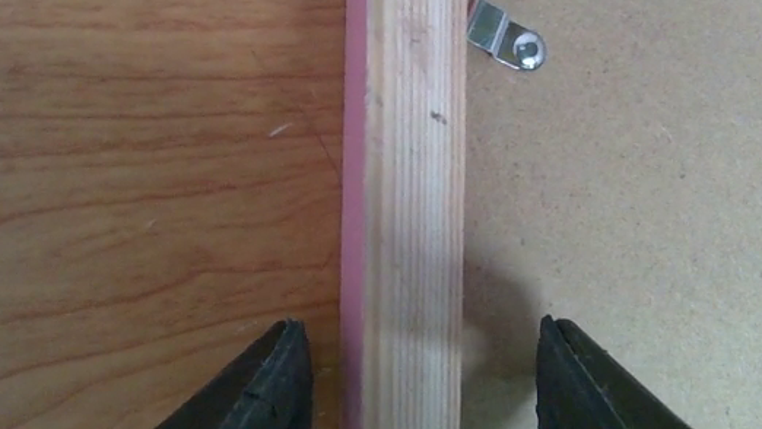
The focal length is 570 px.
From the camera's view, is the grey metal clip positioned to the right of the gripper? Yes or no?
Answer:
yes
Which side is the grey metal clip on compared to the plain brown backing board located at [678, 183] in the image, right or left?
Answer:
left
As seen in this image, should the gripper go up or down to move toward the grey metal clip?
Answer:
up
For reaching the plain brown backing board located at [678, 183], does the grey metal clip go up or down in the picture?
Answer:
down
